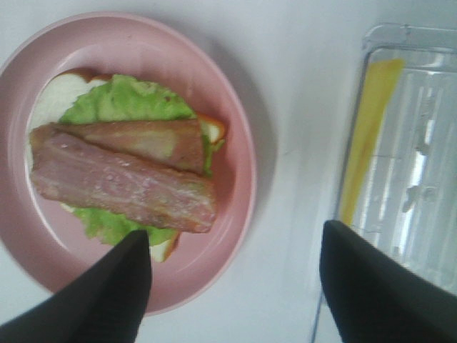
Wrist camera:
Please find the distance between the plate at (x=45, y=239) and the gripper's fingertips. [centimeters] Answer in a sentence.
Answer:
I estimate 22.4 cm.
